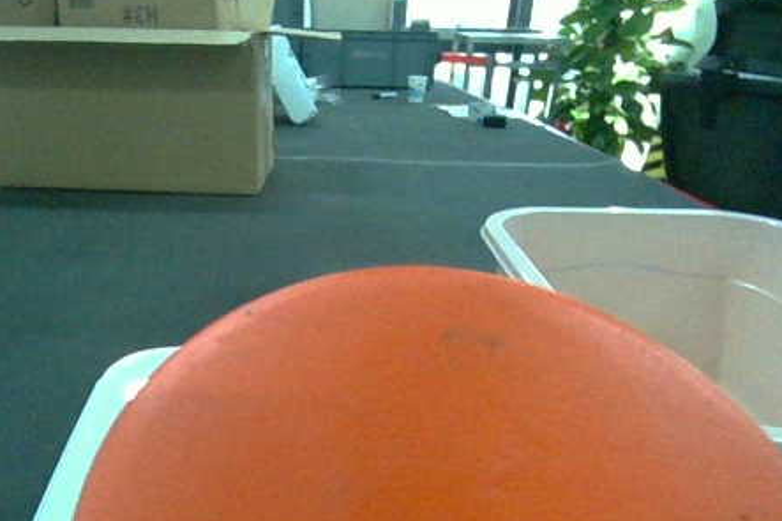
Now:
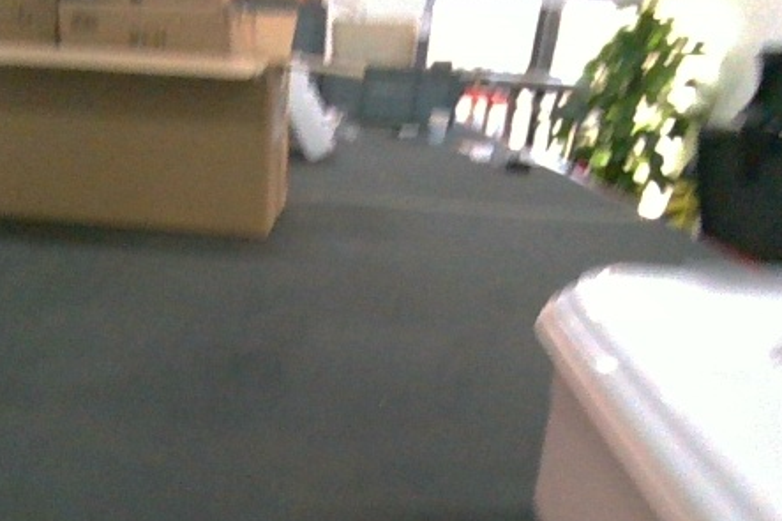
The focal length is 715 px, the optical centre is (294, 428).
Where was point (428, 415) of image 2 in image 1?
hidden
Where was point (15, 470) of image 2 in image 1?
[65, 382]
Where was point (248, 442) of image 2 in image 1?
hidden
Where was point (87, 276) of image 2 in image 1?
[100, 233]
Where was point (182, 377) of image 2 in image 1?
[195, 308]
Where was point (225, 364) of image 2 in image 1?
[231, 298]
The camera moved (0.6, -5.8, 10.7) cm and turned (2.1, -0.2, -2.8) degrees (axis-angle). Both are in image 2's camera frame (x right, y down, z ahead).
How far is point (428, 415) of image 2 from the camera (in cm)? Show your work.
Same point in image 1: hidden, so can't triangulate
Depth ≈ 61.8 cm
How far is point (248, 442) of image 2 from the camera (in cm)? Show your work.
Same point in image 1: hidden, so can't triangulate
Depth ≈ 56.1 cm
